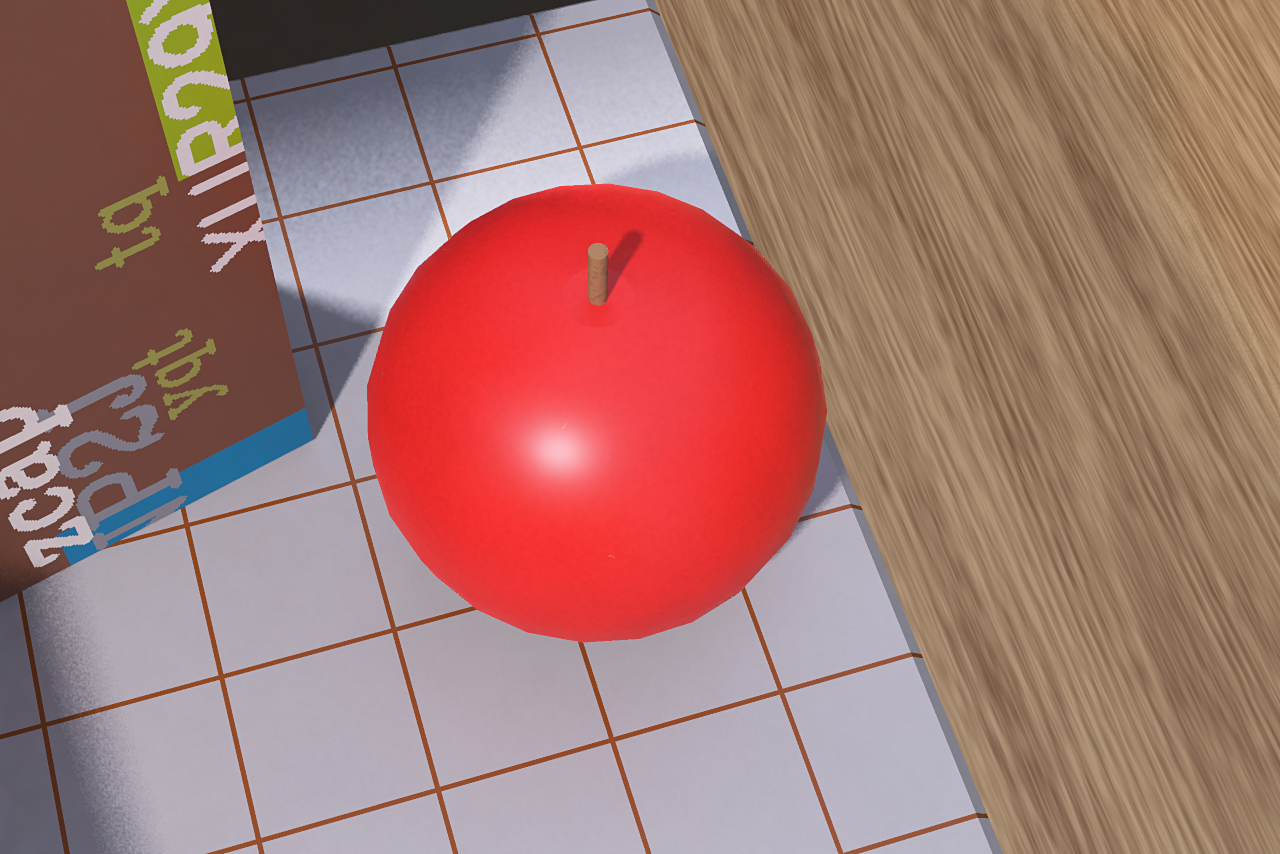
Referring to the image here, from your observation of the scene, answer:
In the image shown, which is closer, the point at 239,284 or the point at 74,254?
the point at 74,254

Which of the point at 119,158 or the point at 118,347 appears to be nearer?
the point at 119,158

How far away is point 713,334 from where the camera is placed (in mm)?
259

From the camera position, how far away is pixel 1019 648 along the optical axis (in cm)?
124.9

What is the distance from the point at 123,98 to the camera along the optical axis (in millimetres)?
231

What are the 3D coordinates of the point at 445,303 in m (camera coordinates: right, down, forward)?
(-0.025, -0.016, 0.264)

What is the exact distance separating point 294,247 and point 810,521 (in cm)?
9.5

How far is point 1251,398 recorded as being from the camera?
1340mm

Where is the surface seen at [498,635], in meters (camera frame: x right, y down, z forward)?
(-0.021, 0.030, 0.298)

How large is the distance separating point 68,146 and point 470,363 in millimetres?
56

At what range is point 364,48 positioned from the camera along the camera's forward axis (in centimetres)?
42.9

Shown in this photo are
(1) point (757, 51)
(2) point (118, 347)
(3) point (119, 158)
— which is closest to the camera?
(3) point (119, 158)

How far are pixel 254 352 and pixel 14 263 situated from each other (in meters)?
0.048

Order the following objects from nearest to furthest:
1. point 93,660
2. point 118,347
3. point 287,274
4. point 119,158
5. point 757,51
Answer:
point 119,158 → point 118,347 → point 93,660 → point 287,274 → point 757,51

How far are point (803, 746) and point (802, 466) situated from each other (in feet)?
0.147

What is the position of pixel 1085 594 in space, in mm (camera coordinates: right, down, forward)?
(274, 103, 1267)

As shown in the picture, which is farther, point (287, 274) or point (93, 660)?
point (287, 274)

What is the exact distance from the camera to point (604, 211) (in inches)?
10.57

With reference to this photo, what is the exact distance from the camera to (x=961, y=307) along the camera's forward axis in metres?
1.370

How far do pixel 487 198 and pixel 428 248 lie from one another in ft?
0.045

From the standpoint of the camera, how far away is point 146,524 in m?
0.304

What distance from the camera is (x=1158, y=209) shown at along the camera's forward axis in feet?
4.637

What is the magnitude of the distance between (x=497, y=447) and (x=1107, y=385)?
113.4cm
